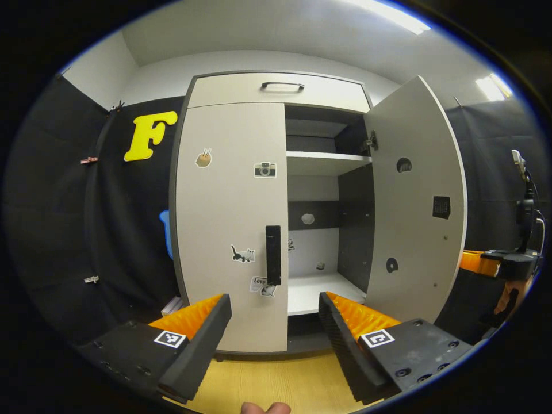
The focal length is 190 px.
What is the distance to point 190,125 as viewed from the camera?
387mm

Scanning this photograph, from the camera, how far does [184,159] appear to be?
383 mm

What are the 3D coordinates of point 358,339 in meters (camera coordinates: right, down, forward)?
(0.044, 0.079, 0.065)

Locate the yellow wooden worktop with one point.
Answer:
(275, 379)

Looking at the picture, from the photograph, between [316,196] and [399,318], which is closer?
[399,318]

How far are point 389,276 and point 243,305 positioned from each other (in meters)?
0.367

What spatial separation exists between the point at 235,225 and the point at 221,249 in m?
0.072

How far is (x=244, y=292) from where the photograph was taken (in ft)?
1.302

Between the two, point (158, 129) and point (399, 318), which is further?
point (158, 129)

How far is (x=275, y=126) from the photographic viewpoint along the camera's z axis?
40.7 cm

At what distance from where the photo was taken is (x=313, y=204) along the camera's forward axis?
736 mm

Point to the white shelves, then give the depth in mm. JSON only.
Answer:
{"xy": [324, 162], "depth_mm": 504}

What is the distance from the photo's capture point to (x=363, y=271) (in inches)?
20.00

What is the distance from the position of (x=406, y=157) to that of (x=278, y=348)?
2.201ft

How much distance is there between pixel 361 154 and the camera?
1.626ft

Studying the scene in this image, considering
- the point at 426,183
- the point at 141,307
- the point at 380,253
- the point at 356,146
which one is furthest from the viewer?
the point at 141,307

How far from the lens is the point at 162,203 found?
29.56 inches

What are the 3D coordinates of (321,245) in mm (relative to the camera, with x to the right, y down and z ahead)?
(193, 183, 744)

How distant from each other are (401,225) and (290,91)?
0.476 meters
